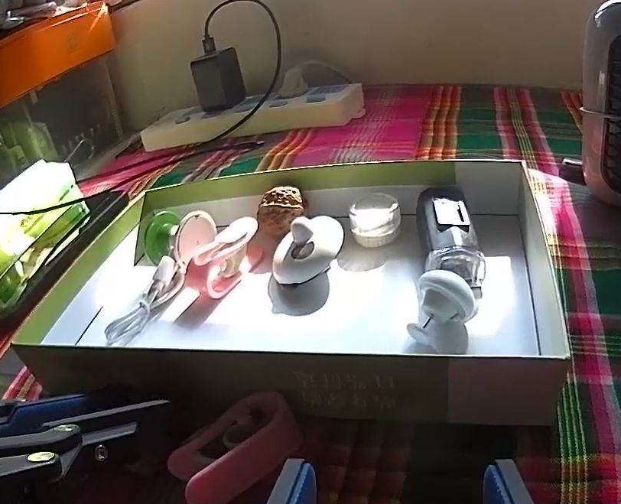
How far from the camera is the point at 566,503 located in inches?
4.49

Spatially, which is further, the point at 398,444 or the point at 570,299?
the point at 570,299

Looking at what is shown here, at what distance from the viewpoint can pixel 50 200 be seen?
393 millimetres

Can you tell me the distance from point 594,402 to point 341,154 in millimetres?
268

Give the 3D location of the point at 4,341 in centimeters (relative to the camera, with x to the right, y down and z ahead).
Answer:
(-21.8, 4.7, 27.6)

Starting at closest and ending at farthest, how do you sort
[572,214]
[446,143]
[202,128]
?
[572,214], [446,143], [202,128]

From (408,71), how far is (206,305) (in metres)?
0.414

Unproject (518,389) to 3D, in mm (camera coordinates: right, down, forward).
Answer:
(64, 41, 131)

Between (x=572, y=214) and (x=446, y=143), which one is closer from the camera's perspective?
(x=572, y=214)

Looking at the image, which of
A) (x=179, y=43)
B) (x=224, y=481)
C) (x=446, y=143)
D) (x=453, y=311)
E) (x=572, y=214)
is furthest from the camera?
(x=179, y=43)

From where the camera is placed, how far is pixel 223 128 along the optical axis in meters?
0.489

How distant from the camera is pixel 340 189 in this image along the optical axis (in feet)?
0.890

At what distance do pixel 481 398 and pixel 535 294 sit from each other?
74 millimetres

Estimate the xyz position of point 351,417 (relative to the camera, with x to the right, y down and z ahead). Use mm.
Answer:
(14, 58, 159)

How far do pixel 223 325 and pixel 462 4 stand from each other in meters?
0.451

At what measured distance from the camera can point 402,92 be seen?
1.696ft

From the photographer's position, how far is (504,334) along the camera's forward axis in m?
0.178

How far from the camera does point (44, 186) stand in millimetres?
398

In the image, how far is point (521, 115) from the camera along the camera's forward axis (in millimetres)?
405

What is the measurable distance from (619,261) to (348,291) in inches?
5.54

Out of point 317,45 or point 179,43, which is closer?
point 317,45

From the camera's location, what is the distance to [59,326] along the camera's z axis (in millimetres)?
228

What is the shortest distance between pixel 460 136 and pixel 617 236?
183 mm
